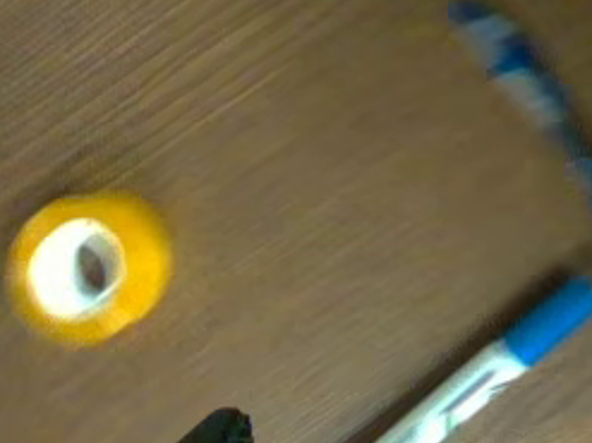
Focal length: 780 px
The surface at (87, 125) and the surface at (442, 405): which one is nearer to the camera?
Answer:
surface at (442, 405)
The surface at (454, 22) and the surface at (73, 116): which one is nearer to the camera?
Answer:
surface at (454, 22)
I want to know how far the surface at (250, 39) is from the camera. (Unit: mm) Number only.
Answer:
308
